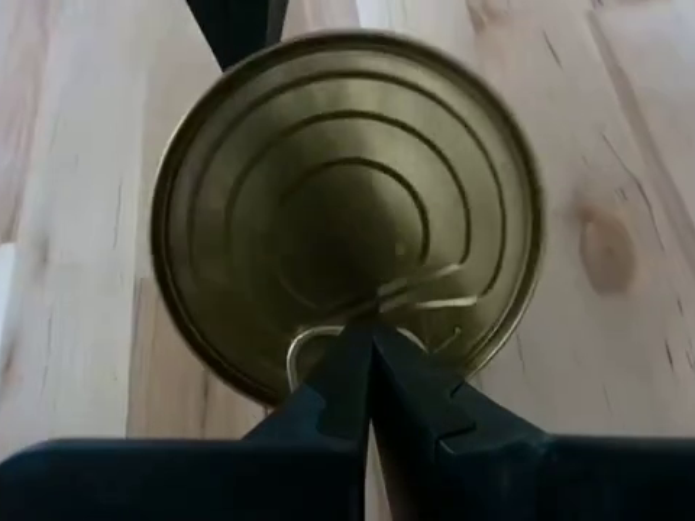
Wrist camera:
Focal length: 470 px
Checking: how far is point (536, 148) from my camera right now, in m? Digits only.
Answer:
0.152
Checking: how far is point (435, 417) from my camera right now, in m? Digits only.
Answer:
0.063
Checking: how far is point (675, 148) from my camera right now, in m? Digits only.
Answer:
0.151
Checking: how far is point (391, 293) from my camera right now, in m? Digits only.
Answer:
0.119
